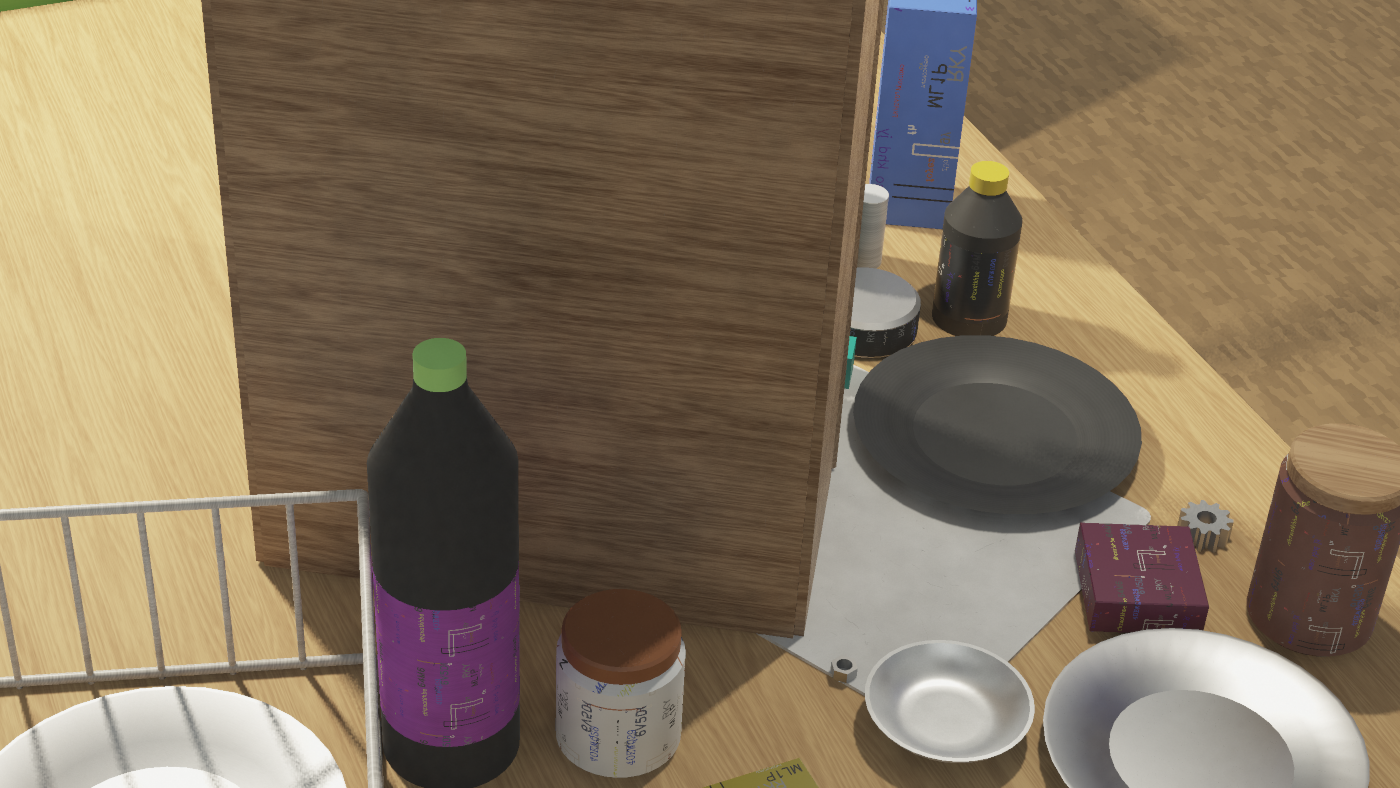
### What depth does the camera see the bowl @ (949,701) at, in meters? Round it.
1.5

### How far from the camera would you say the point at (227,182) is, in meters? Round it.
1.4

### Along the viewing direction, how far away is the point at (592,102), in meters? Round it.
1.3

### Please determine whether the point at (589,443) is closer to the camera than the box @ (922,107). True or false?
True.

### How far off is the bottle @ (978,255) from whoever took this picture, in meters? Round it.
1.8

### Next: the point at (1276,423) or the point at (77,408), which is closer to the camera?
point at (77,408)

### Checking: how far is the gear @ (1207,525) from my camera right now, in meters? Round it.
1.7

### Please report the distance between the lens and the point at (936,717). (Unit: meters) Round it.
1.5

